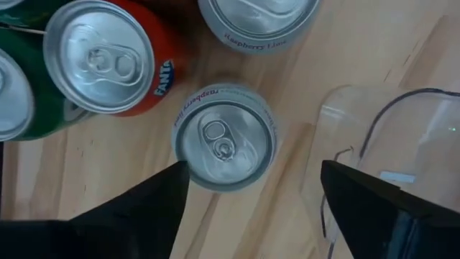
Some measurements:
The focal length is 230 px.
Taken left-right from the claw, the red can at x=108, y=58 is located 7 centimetres to the left.
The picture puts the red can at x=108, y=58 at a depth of 11 centimetres.
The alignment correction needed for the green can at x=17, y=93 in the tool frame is 12 centimetres to the left and 3 centimetres up.
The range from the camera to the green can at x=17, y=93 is 12 centimetres.
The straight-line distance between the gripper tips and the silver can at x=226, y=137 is 3 centimetres.
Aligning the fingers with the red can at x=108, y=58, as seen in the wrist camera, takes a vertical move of 5 centimetres up.
